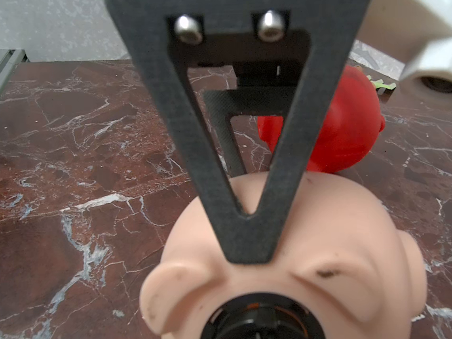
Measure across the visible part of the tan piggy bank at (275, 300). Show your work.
Real span ≈ 10.3 cm
Edges: (140, 300), (425, 300)
Apparent span = 425 - 140 = 285 px
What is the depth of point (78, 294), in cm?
17.1
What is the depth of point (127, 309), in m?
0.167
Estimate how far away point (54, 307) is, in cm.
16.3
